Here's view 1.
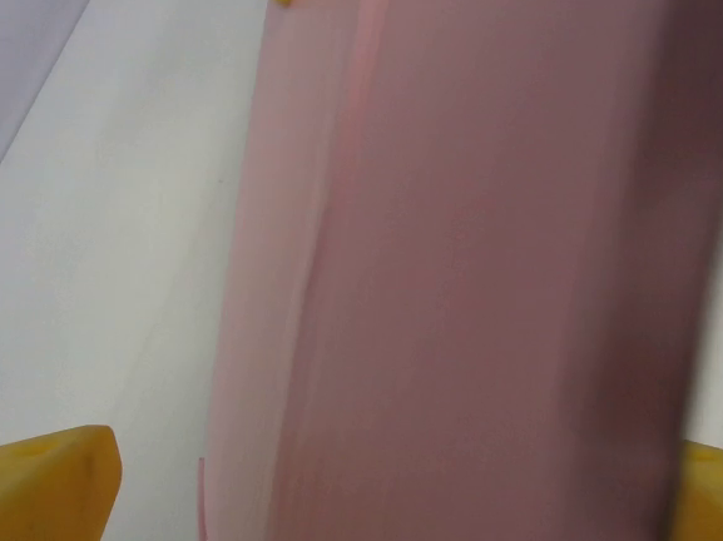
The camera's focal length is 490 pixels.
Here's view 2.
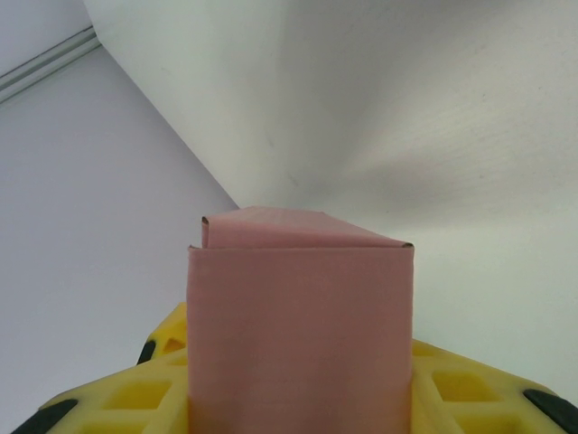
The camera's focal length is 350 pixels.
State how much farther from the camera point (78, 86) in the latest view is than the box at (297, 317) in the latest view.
632 mm.
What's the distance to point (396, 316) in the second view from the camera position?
64 mm.
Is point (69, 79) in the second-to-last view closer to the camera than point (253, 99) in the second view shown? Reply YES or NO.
NO.
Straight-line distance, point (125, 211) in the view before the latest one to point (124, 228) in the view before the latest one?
14 mm.
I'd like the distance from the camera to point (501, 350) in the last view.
294 mm.
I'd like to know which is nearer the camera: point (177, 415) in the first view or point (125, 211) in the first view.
Point (177, 415) in the first view.
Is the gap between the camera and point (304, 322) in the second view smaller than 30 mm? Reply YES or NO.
NO.
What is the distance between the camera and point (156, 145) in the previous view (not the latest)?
356 mm.
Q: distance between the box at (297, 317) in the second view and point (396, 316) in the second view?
18 mm.
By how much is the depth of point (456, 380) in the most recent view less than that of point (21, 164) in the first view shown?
359 mm.
